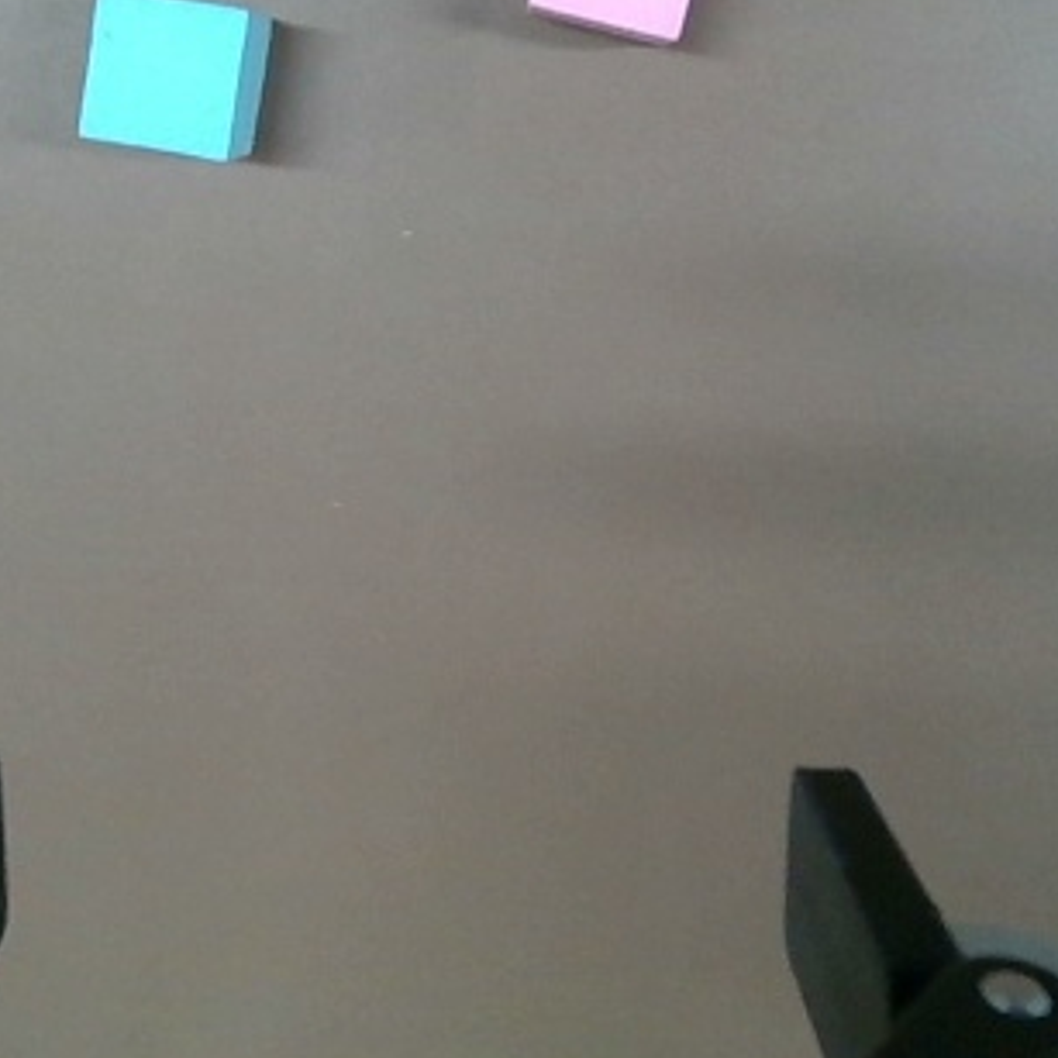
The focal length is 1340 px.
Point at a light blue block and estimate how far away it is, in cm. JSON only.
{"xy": [177, 67], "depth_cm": 51.5}
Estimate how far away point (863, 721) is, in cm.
62.4
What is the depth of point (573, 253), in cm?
58.8
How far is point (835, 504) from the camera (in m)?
0.606
